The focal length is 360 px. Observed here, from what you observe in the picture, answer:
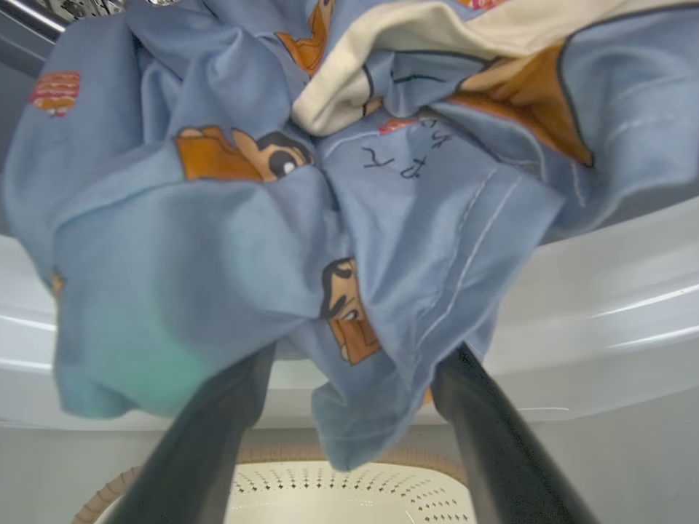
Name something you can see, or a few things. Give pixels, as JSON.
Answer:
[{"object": "clothes", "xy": [242, 240]}]

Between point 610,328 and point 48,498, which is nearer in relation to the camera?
point 610,328

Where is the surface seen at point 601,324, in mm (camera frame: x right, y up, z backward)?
(111, -28, -155)

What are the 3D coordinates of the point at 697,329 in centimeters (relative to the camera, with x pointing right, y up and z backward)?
(14.6, -2.8, -14.3)

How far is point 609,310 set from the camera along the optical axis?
5.94 inches

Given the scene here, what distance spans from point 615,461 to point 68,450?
58.5 centimetres

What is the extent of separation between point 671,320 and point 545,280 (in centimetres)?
6.3

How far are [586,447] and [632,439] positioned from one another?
2.52 inches

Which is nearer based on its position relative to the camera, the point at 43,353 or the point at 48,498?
the point at 43,353

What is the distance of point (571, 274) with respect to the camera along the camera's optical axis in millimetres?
132

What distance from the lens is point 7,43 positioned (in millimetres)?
123

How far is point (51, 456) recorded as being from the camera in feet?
1.18

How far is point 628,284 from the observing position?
135 mm

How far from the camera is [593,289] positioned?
13.9 cm

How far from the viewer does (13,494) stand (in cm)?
34.4

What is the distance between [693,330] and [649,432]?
38.3 cm

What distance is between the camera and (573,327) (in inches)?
6.28
